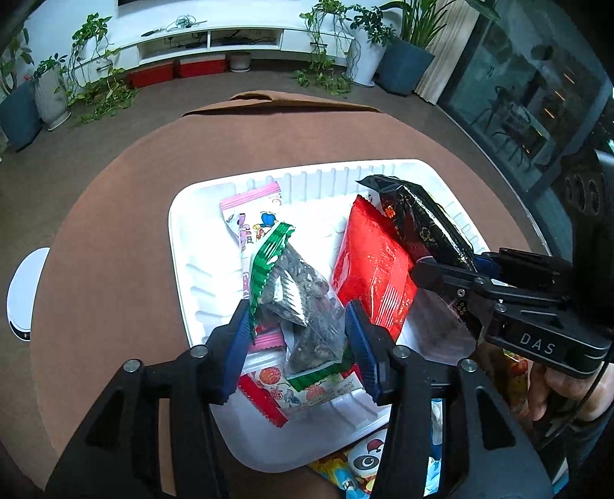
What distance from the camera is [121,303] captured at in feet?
0.50

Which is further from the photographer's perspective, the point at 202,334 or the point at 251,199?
the point at 251,199

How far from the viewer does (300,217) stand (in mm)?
214

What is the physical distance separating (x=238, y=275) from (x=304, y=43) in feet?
5.84

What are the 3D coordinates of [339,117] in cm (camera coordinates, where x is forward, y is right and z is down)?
(33.0, 6.1, -19.9)

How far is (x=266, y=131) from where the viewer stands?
0.28 meters

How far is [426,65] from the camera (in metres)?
1.44

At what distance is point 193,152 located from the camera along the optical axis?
239mm

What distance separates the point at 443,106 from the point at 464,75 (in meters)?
0.48

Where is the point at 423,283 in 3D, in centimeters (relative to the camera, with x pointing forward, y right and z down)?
(14.7, 8.4, 2.6)

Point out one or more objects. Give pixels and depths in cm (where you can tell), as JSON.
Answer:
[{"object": "white tray", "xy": [199, 276]}, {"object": "clear green-edged packet", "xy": [295, 291]}, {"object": "white round bin", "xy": [23, 291]}, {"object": "red packet", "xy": [372, 265], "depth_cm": 15.3}, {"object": "table", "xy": [115, 268], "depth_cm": 16.5}]

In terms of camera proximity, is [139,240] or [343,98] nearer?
[139,240]

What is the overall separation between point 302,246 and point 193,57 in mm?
1766

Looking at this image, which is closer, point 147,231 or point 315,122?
point 147,231

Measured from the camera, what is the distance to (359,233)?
6.52 inches

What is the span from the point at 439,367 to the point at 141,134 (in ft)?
4.52

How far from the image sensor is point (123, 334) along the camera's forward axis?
142 millimetres

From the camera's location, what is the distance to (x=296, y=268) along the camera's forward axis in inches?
5.39
